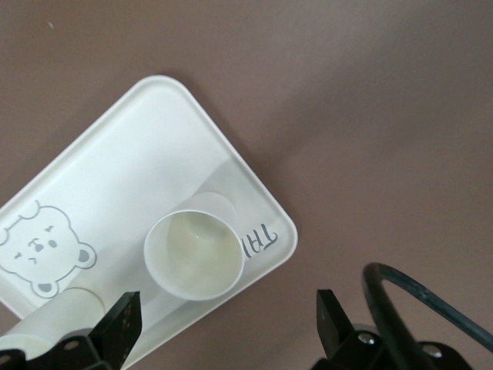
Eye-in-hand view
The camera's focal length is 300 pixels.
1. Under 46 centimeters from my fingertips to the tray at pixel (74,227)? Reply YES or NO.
YES.
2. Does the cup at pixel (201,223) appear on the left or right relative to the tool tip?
Left.
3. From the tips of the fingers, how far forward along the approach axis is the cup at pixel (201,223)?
Approximately 13.9 centimeters.
